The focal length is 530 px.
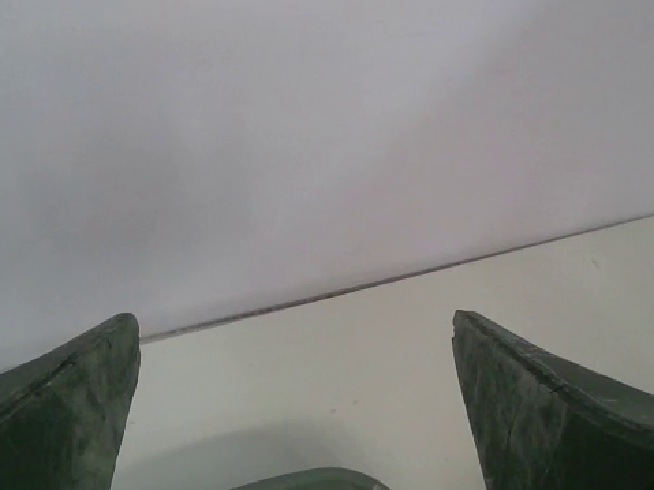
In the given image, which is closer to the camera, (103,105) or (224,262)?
(103,105)

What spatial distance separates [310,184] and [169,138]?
11.8 centimetres

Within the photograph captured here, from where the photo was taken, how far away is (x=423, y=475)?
41.8 centimetres

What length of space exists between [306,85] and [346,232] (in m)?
0.160

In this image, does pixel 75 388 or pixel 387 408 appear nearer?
pixel 75 388

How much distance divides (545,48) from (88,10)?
31.0 cm

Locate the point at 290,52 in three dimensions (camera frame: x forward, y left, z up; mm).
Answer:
(326, 23, 117)

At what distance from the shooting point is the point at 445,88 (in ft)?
1.283

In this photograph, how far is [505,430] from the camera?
0.114 meters

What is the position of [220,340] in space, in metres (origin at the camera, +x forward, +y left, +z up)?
(0.483, 0.098, -0.088)

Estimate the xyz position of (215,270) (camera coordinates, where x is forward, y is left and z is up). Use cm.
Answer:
(45.0, 9.6, -2.2)

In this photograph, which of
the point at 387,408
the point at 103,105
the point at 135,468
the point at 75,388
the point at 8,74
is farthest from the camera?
the point at 387,408

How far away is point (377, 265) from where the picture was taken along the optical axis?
1.741 ft

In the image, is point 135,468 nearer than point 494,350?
No

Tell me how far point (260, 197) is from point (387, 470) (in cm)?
23.7

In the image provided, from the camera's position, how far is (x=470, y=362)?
0.451 feet

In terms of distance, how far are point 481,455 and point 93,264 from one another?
1.127 ft

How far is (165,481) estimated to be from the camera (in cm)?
39.6

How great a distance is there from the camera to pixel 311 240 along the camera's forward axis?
1.527 ft

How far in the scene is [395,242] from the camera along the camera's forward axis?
1.676 ft

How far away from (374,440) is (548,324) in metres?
0.219

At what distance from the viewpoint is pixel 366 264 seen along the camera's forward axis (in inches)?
20.55

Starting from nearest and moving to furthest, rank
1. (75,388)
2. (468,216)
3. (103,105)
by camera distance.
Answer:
(75,388), (103,105), (468,216)
